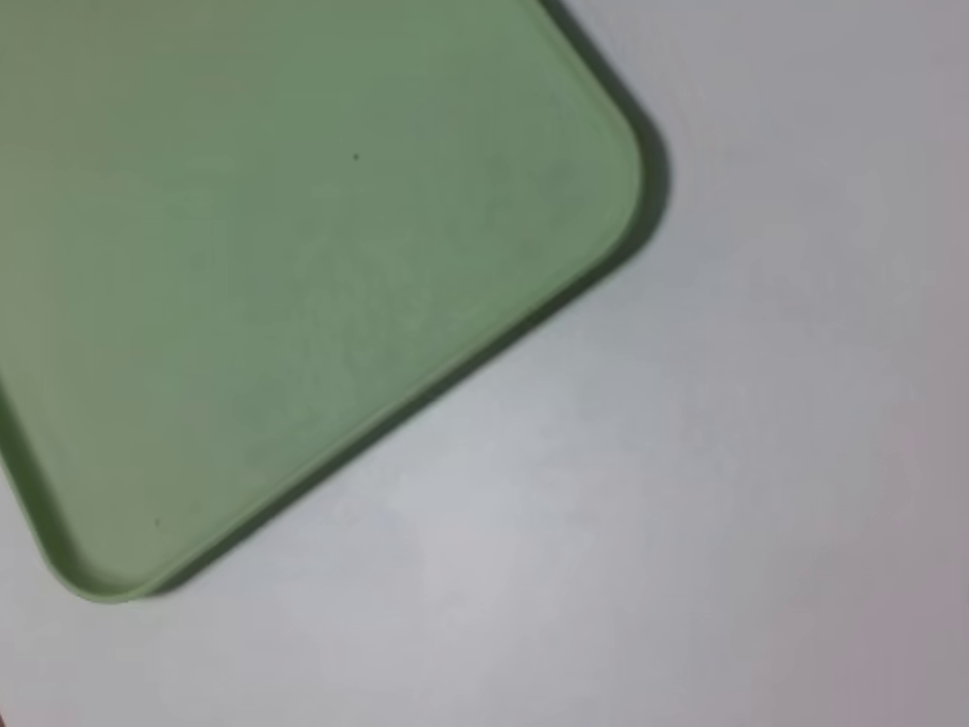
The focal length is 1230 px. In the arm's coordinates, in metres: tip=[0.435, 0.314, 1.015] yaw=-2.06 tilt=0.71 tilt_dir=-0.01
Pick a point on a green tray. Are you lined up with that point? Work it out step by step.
Green tray: pixel (239, 145)
Where the gripper would land if lowered vertically: (770, 527)
Error right in the image ~ -0.182 m
Error up in the image ~ 0.141 m
Image right, in the arm's axes = (cos(yaw), sin(yaw)) = (cos(-2.06), sin(-2.06)) = (-0.470, -0.883)
Image up, in the arm's axes = (-sin(yaw), cos(yaw)) = (0.883, -0.470)
Move = error right * image right + error up * image up = -0.182 * (-0.470, -0.883) + 0.141 * (0.883, -0.470) = (0.210, 0.094) m
New position = tip + move = (0.435, 0.314) + (0.210, 0.094) = (0.645, 0.408) m
Length of the move = sqrt(0.210**2 + 0.094**2) = 0.230 m
Lined up (within 0.02 m)? 0.230 >= 0.02, so no
